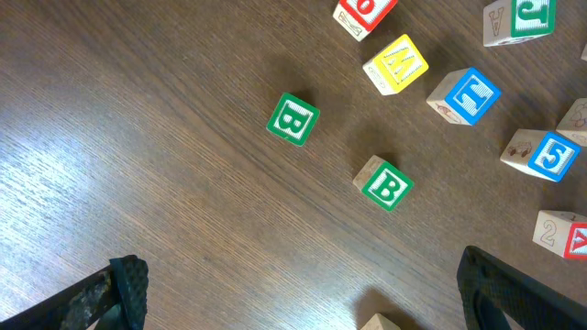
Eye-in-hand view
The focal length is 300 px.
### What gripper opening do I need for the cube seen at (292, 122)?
29 millimetres

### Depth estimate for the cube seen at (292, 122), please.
217 millimetres

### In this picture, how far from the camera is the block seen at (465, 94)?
213 millimetres

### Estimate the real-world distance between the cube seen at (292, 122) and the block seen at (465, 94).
126 millimetres

